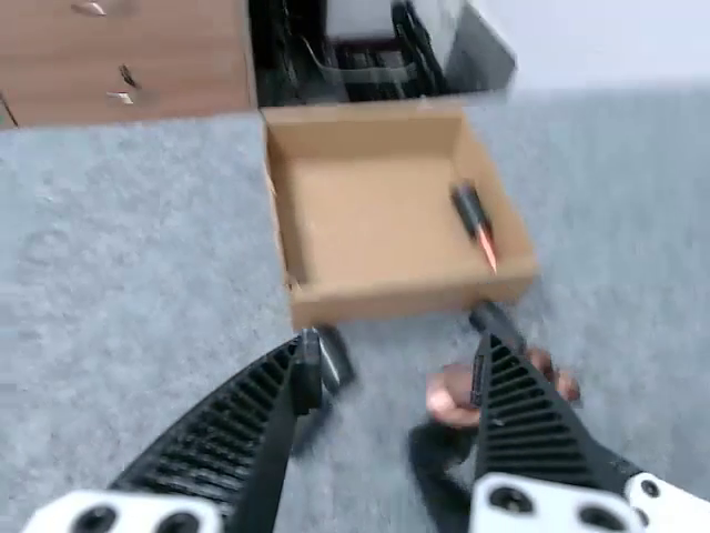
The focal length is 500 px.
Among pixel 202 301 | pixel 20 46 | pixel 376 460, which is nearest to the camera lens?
pixel 376 460

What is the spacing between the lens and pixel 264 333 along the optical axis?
0.321 meters

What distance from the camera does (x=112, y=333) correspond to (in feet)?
1.057

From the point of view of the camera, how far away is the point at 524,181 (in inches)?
16.02

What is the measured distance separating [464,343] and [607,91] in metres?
0.318

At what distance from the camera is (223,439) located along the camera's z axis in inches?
3.64

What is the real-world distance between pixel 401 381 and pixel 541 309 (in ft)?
0.360

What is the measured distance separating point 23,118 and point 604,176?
3.685 ft

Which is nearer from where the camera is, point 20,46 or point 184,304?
point 184,304

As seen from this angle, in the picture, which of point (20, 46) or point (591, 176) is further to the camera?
point (20, 46)

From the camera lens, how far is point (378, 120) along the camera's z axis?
37.7 centimetres

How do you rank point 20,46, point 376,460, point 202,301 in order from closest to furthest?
1. point 376,460
2. point 202,301
3. point 20,46

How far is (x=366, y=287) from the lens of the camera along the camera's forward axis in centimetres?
28.9

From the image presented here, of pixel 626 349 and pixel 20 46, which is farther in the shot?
pixel 20 46

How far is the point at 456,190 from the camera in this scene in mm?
359

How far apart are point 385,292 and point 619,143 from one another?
0.922ft

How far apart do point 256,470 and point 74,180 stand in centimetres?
39.1

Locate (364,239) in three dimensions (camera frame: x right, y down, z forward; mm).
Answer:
(17, -16, 372)

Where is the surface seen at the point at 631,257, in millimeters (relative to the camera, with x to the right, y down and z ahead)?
(207, -3, 362)

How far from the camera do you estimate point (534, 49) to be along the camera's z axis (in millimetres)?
1035

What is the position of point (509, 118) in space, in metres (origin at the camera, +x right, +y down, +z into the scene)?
(0.151, -0.128, 0.454)

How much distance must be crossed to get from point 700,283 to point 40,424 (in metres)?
0.429

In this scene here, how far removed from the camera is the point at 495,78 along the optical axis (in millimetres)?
1176
